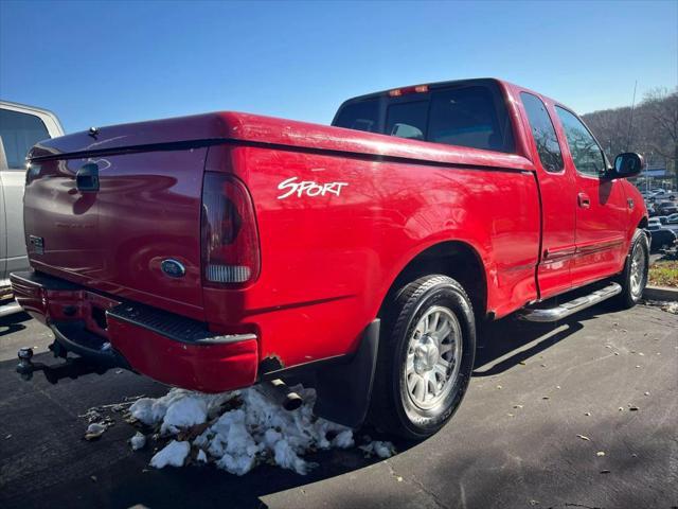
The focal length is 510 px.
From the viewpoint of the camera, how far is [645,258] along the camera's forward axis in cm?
625

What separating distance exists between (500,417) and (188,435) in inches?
75.0

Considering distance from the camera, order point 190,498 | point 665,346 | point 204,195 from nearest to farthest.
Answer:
point 204,195, point 190,498, point 665,346

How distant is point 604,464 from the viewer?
267cm

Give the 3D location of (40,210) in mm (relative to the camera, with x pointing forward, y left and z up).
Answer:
(2982, 1746, 257)

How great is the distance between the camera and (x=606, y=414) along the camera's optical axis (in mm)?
3275

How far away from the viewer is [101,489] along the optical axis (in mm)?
2453

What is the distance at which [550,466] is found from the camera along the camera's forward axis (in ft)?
8.71

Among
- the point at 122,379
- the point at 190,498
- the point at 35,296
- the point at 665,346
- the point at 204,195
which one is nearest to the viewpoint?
the point at 204,195

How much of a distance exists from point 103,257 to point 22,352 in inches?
30.6

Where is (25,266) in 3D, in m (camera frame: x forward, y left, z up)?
(5.24, 3.22, -0.13)

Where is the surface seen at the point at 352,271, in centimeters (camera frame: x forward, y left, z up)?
(232, -6, -8)

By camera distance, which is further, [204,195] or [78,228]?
[78,228]

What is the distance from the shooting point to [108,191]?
243cm

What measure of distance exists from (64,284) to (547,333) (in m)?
4.29

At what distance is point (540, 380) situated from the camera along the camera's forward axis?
386cm

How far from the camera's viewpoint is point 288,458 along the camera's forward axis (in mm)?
2621

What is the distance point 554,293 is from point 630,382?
0.84 metres

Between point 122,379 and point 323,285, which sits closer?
point 323,285

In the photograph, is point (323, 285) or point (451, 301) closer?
point (323, 285)

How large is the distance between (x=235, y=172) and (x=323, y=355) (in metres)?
0.92

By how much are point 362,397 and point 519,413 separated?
4.59 ft

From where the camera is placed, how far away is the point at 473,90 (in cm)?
402
